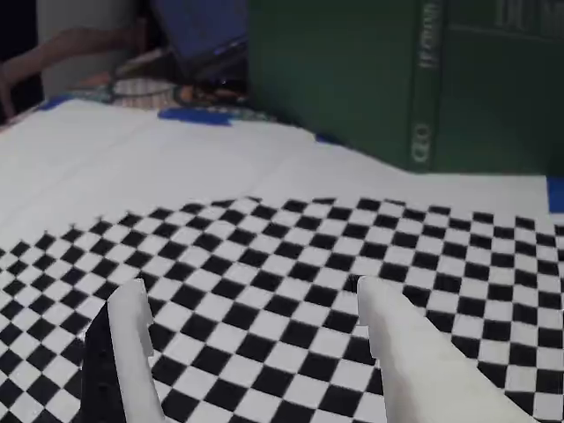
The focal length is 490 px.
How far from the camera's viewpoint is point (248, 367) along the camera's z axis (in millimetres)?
262

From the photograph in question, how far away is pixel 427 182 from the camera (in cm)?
45.4

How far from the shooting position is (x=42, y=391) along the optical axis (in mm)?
223

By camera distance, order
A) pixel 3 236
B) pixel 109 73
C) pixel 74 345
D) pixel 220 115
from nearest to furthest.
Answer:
pixel 74 345 < pixel 3 236 < pixel 220 115 < pixel 109 73

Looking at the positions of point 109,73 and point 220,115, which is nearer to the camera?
point 220,115

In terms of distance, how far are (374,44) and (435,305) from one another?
10.15 inches

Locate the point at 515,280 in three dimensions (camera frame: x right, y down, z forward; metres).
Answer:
(0.147, 0.054, 0.328)

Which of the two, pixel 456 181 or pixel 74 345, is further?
pixel 456 181

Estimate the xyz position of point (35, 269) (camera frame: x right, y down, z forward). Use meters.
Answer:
(-0.226, 0.049, 0.323)

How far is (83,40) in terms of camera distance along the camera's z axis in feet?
2.757

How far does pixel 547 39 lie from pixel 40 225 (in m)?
0.513

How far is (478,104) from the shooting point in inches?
17.09

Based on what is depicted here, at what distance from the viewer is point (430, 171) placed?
46.9 centimetres

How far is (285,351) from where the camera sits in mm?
274

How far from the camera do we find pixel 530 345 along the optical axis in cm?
27.1

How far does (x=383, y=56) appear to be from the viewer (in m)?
0.437

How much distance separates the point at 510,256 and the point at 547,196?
12.8 cm

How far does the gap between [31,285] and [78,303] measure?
55 millimetres

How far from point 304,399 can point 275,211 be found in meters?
0.192

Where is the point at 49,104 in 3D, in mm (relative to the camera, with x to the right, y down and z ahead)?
(-451, -175, 679)

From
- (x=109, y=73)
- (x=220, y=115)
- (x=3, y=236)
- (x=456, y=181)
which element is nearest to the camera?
(x=3, y=236)

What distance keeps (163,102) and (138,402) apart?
0.631 meters

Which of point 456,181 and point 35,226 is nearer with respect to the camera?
point 35,226
